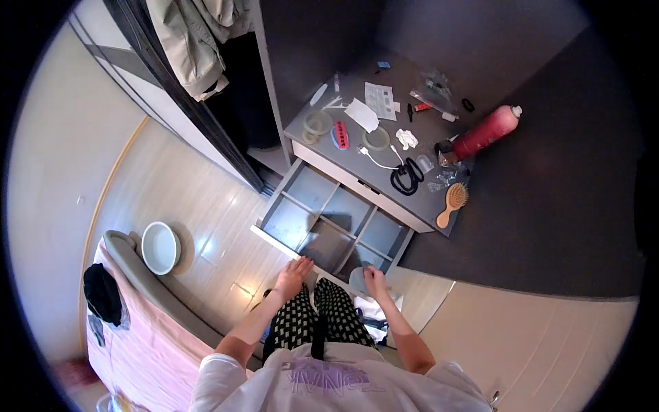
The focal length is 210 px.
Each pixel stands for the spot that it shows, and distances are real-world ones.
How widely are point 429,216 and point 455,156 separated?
18.4cm

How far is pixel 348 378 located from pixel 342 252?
0.49 m

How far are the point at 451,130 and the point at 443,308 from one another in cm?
122.8

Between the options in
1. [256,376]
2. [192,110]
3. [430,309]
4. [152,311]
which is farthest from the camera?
[430,309]

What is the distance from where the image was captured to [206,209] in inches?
53.15

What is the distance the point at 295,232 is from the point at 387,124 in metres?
0.46

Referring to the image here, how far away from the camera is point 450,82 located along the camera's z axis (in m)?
0.54

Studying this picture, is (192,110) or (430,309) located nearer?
(192,110)

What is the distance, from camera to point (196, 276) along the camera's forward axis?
129.0 cm

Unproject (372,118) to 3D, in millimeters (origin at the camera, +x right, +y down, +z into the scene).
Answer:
(105, -220, 491)

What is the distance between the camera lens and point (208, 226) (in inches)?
52.46

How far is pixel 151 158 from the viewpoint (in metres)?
1.29

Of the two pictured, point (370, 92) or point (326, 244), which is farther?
point (326, 244)

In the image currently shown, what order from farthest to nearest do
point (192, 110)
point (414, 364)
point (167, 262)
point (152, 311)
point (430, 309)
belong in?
1. point (430, 309)
2. point (167, 262)
3. point (152, 311)
4. point (192, 110)
5. point (414, 364)

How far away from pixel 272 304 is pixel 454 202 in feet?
1.73

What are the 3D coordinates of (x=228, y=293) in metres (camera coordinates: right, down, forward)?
(-0.720, 0.609, 1.290)

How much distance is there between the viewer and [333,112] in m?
0.49

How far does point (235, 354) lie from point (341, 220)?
0.53 metres

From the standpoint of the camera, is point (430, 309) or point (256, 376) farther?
point (430, 309)

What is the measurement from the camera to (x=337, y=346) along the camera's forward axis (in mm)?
465

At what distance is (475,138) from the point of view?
1.357 ft

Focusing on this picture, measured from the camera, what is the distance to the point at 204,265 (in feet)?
4.30

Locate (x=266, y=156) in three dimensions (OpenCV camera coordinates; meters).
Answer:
(-0.305, -0.240, 0.958)
